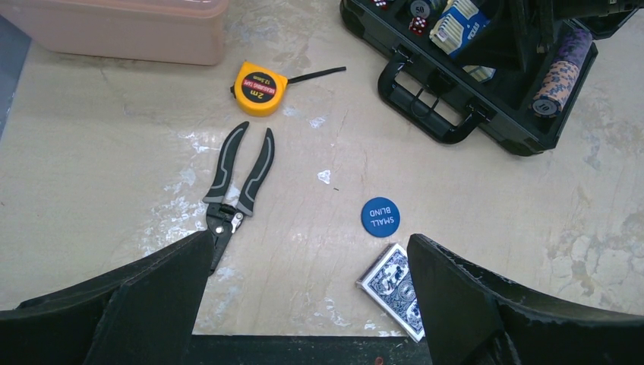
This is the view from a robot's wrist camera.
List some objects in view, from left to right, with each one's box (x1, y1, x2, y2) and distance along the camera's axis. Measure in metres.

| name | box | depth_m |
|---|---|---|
| pink plastic container | [0, 0, 229, 65] | 0.316 |
| black pruning shears | [203, 121, 275, 275] | 0.354 |
| yellow tape measure | [231, 62, 346, 116] | 0.382 |
| black poker case | [339, 0, 636, 157] | 0.408 |
| deck of playing cards | [357, 244, 425, 342] | 0.368 |
| blue small blind button | [361, 197, 400, 238] | 0.398 |
| red die | [409, 17, 427, 36] | 0.419 |

